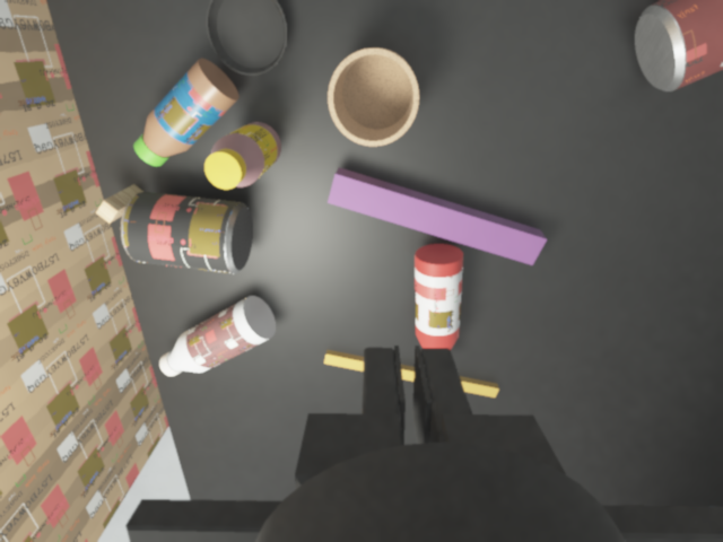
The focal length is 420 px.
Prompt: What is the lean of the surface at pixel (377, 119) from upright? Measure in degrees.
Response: 90°

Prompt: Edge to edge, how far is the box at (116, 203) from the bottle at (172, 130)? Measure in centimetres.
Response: 5.3 centimetres

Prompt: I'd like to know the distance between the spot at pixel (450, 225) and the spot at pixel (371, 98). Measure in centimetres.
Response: 14.3 centimetres

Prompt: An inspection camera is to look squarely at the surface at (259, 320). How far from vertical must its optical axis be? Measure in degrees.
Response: 90°

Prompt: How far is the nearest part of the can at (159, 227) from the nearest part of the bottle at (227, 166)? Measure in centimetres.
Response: 3.1 centimetres

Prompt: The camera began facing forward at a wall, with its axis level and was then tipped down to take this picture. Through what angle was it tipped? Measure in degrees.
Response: 61°

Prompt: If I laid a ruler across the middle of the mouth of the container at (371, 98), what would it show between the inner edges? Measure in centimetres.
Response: 6.6 centimetres

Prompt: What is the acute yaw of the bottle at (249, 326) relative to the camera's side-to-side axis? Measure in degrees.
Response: 33°

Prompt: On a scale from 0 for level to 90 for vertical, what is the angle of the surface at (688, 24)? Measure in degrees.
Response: 27°

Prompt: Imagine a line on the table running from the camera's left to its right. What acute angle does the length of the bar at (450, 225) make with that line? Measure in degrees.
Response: 16°

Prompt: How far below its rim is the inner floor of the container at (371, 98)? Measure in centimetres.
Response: 5.3 centimetres

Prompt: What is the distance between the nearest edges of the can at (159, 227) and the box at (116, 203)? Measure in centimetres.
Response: 1.0 centimetres

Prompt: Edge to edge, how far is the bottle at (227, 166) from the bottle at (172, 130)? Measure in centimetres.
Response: 1.8 centimetres

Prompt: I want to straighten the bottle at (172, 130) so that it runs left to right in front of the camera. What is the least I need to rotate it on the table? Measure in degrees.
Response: 39°

